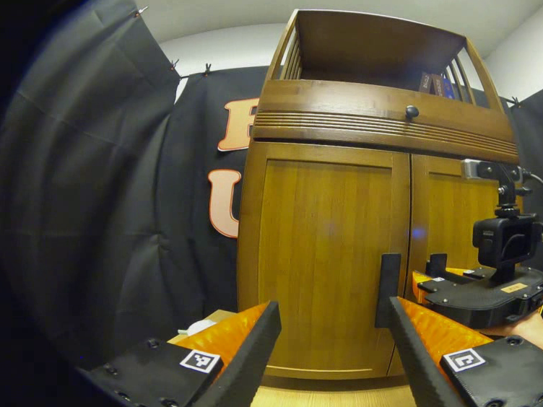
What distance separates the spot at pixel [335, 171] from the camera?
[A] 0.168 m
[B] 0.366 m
B
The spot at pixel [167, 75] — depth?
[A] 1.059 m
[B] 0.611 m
A
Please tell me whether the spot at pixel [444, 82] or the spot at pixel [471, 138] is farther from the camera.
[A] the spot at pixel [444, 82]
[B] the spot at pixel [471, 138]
A
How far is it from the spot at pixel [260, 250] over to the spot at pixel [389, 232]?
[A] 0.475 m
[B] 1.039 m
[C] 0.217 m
C
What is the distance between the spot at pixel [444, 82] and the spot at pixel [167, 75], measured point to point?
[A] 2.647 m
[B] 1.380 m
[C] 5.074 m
B
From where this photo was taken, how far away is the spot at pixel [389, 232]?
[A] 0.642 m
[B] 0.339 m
B
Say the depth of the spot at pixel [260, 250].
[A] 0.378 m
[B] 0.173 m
A
